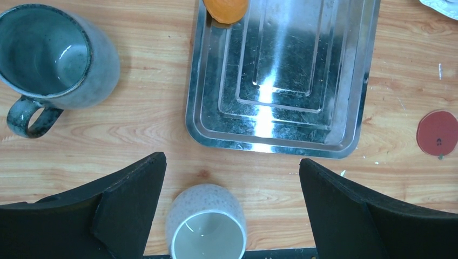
If the image were wrongly displayed as its mirror image, which way would one look from the mug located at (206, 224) to find the red disc, right or left?
left
Pushing the mug away from the red disc: right or left, camera view?
left
